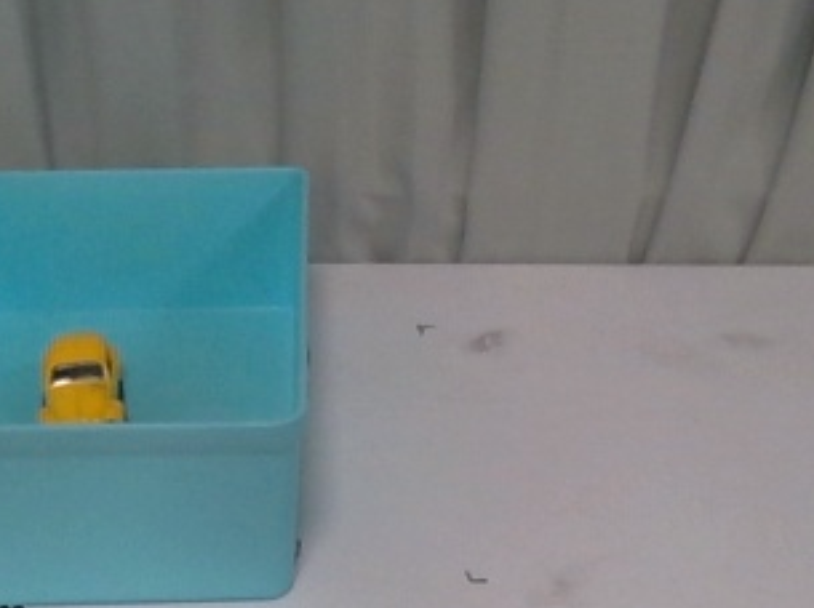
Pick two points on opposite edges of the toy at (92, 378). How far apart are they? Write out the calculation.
True span: about 4.1 cm
Edges: (44, 378), (121, 378)
Span in pixels = 121 - 44 = 77 px
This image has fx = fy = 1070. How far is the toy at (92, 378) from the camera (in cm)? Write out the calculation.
Depth = focal length * true span / span in pixels = 1070 * 4.1 / 77 = 57.0 cm
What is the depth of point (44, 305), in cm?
73.6
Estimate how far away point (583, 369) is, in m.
0.670
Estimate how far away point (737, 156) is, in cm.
71.3
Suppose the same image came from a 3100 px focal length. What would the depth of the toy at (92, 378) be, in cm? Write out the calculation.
Depth = focal length * true span / span in pixels = 3100 * 4.1 / 77 = 165.1 cm
